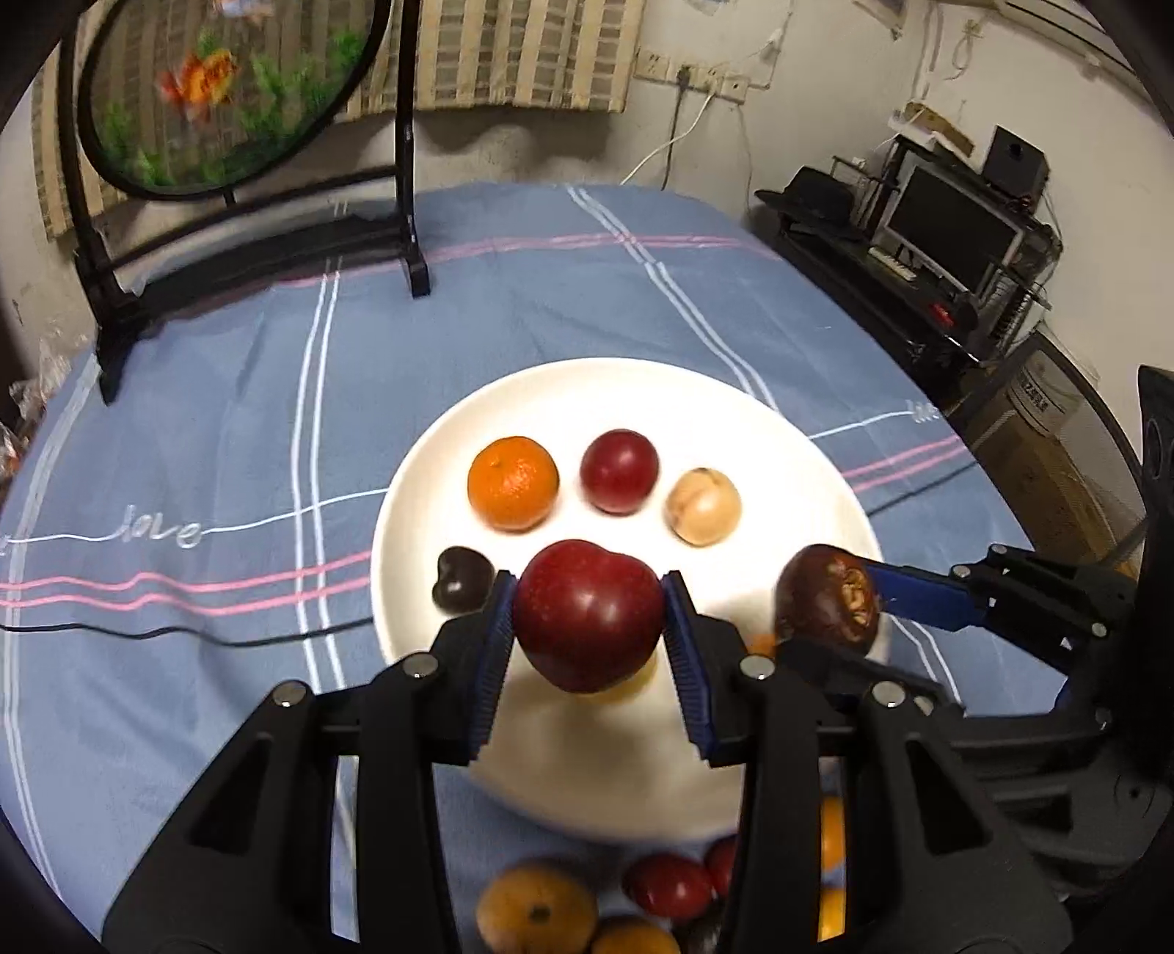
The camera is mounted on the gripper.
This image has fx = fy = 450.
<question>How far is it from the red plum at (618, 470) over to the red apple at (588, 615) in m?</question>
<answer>Around 0.122 m, point to point.</answer>
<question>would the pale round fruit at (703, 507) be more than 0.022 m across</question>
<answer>Yes.</answer>
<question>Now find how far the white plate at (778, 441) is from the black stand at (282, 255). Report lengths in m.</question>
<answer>Somewhere around 0.447 m.</answer>
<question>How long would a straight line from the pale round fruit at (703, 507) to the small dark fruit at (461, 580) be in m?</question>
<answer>Straight line: 0.120 m.</answer>
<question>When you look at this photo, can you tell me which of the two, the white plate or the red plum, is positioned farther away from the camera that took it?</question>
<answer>Probably the white plate.</answer>
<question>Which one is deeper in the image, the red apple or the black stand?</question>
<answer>The black stand, by depth.</answer>
